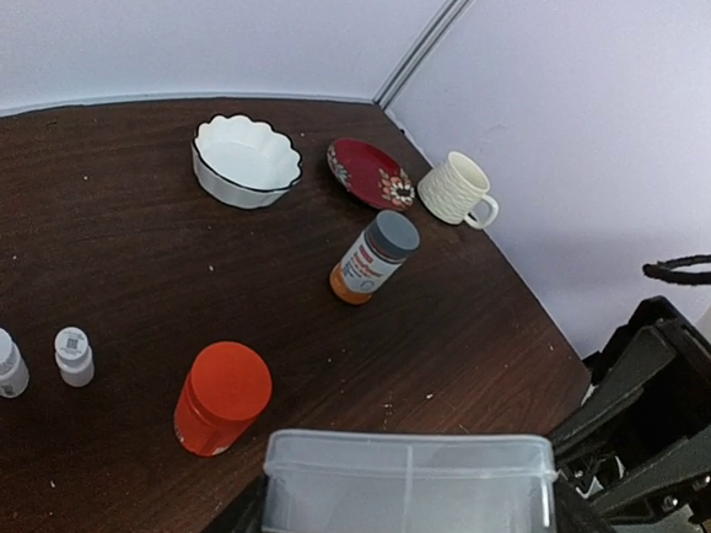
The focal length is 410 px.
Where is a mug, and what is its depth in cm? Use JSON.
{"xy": [457, 184], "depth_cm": 63.9}
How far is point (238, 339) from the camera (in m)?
0.36
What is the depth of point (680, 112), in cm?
53.7
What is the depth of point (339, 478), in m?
0.07
